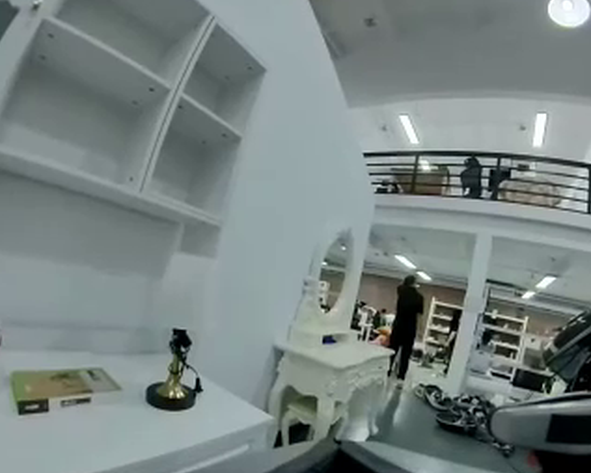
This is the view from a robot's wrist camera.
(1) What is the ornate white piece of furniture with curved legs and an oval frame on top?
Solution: A dressing table
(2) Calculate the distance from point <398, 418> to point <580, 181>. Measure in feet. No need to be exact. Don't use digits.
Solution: fifteen feet
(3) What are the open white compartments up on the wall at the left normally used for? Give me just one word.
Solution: Storage
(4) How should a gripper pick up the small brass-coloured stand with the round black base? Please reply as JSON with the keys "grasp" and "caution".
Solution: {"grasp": "Close gently around the narrow upright stem and lift straight up", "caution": "Keep it level and avoid snagging the dangling cord-like part at its side"}
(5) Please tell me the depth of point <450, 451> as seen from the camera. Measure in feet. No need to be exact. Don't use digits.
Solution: six feet
